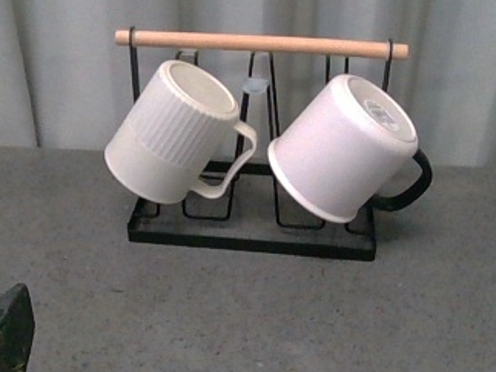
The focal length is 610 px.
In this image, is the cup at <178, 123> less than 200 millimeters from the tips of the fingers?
No

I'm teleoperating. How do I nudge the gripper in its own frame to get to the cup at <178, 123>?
Left: 43 millimeters; down: 143 millimeters; forward: 352 millimeters

